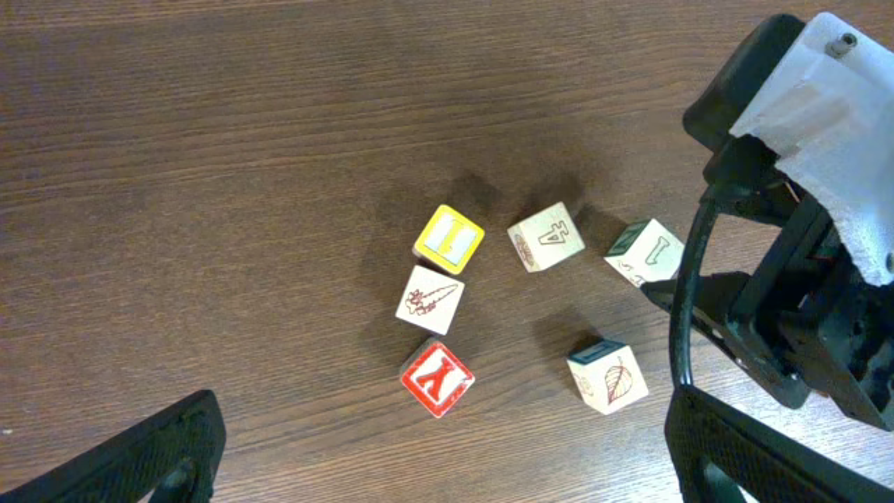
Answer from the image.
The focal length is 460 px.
**Question:** how far is the red drawing at x=416, y=306 away from the gripper tips
Write numbers in words.
**Answer:** fifteen centimetres

**Question:** what's the forward distance to the yellow-faced cube at x=449, y=242 from the fingertips along the gripper's pointing direction
Write numbers in words.
**Answer:** sixteen centimetres

**Question:** In the approach direction, what's the distance between the fingertips and the plain pale cube at x=545, y=236? Write numbers in words.
**Answer:** seventeen centimetres

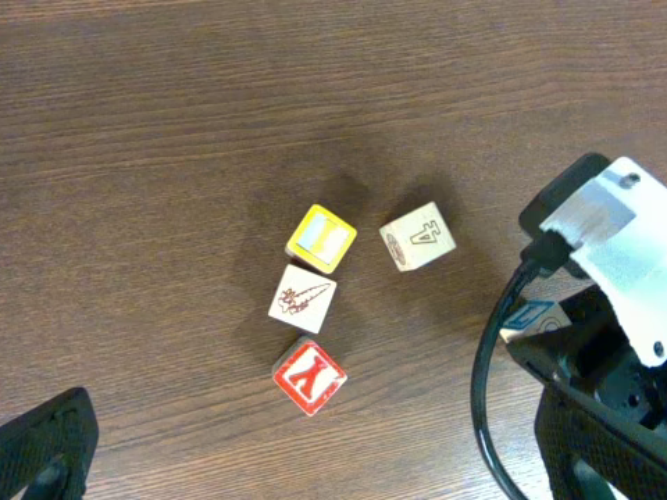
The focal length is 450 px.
**Question:** how far is the red-bordered cube at x=310, y=377 away from the gripper tips
Write numbers in words.
**Answer:** fifteen centimetres

**Question:** what's the forward distance to the red drawing at x=292, y=306 from the fingertips along the gripper's pointing direction
Write numbers in words.
**Answer:** fourteen centimetres

**Question:** In the approach direction, what's the distance between the fingertips and the yellow-faced cube at x=323, y=238? Write numbers in words.
**Answer:** sixteen centimetres

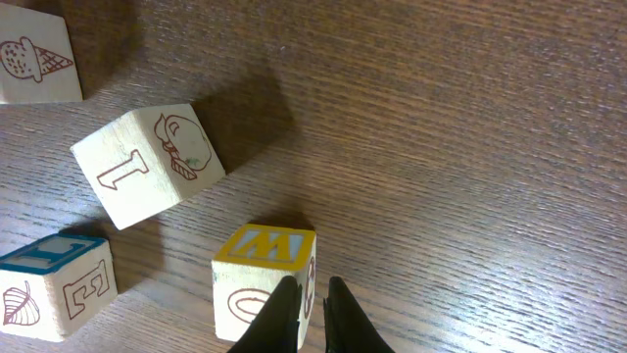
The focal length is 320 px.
**Question:** how far is the Z-marked block at x=57, y=279 away from the gripper tips
Write numbers in words.
**Answer:** ten centimetres

